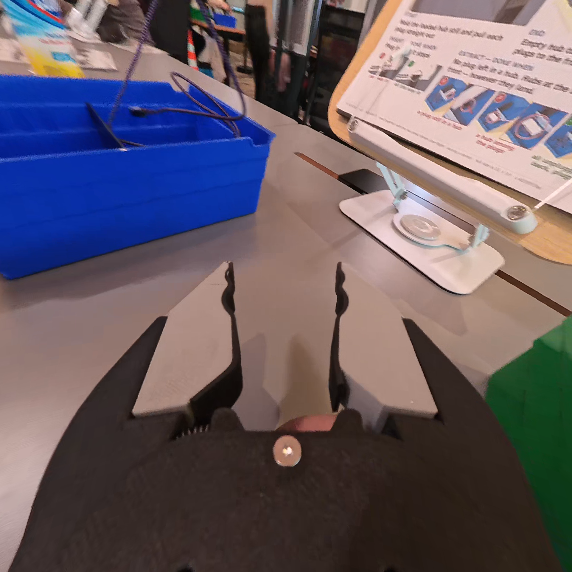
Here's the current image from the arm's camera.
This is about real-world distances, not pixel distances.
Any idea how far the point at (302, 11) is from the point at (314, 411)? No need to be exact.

1.07 m.

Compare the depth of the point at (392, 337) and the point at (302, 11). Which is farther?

The point at (302, 11).

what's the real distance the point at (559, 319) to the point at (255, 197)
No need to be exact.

0.41 m.

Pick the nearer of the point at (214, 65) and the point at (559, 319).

The point at (559, 319).

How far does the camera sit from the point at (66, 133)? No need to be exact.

0.31 m.

